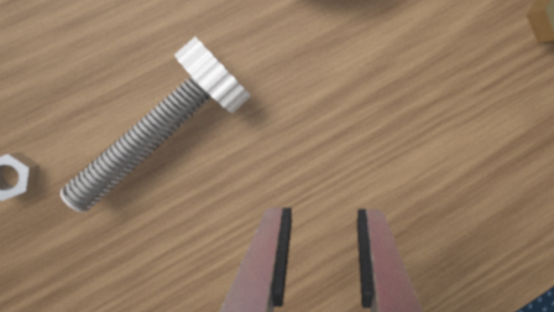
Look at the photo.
lateral gap from the gripper to the point at (90, 198): left by 10.8 cm
the bolt at (157, 125) from gripper fingertips: 10.8 cm
the point at (179, 199) lateral side relative to the gripper: left
